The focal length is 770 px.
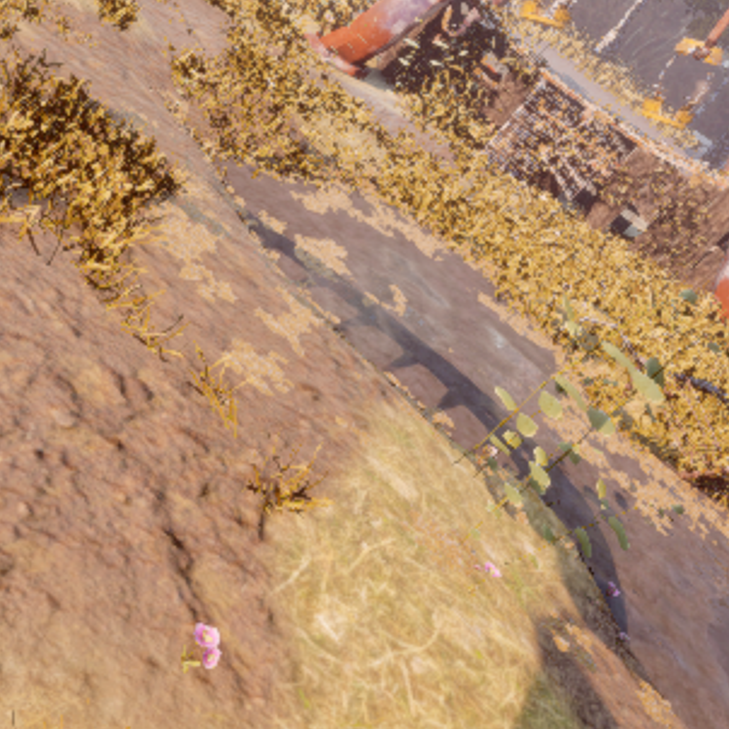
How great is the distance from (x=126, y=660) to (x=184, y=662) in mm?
383

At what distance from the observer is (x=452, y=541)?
7870 millimetres

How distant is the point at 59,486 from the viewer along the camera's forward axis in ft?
17.2

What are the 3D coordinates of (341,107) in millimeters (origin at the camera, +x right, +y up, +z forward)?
(-684, 6336, 19240)

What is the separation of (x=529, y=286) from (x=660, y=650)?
10.6 m

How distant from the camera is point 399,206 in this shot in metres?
18.1

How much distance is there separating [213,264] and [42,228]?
7.47ft

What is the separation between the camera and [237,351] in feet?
26.5

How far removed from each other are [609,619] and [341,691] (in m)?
5.10

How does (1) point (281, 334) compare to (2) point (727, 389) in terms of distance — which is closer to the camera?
(1) point (281, 334)

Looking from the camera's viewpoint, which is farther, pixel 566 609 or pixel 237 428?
pixel 566 609

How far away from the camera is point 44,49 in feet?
34.2

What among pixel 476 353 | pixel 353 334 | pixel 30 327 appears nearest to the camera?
pixel 30 327

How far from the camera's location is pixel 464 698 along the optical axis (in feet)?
20.2

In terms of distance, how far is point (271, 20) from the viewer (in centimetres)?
2202

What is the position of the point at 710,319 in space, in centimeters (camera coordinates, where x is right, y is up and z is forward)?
(1004, 130, 2444)

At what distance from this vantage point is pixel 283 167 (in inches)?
589

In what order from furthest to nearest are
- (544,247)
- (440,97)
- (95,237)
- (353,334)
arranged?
(440,97)
(544,247)
(353,334)
(95,237)

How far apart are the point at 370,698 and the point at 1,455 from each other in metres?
3.17

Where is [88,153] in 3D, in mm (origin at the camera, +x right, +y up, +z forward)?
(-3389, 2565, 9061)

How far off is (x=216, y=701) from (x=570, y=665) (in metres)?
4.52

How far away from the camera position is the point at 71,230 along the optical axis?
7931 mm

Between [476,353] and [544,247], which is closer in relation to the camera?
[476,353]
